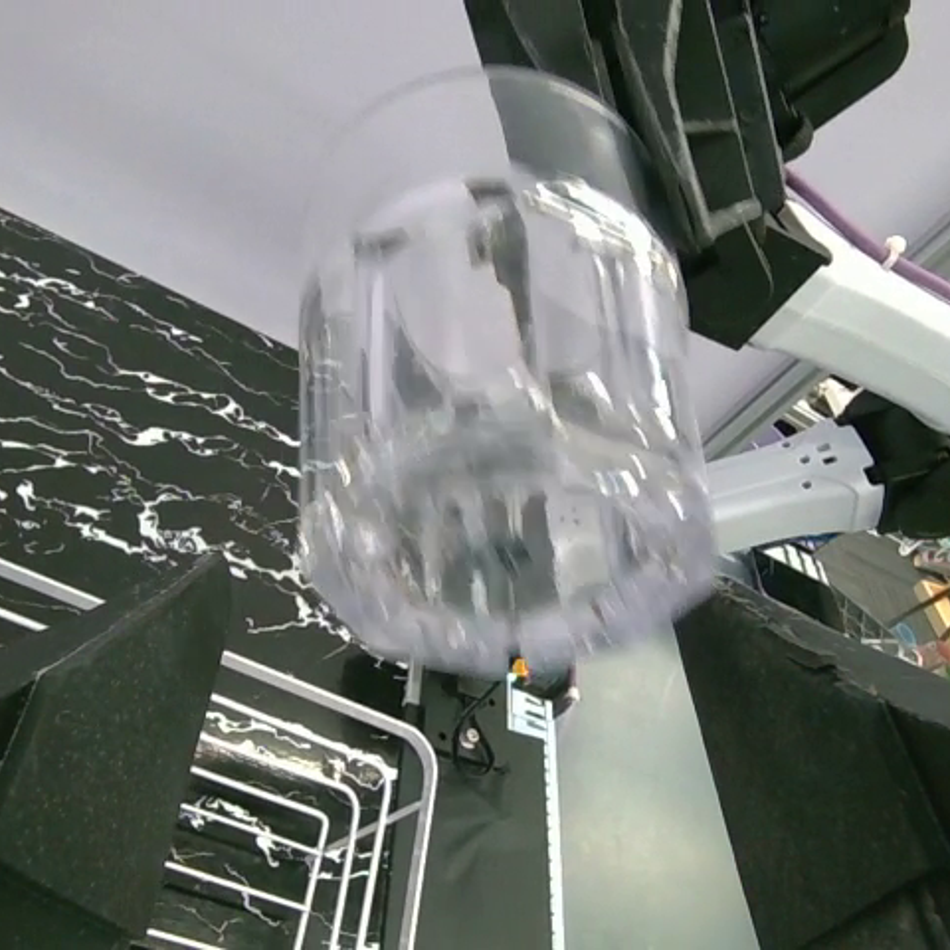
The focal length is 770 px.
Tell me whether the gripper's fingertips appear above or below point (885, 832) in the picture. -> Above
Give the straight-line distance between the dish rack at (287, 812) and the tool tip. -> Around 0.373 m
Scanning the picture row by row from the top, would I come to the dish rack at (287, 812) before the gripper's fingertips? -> No
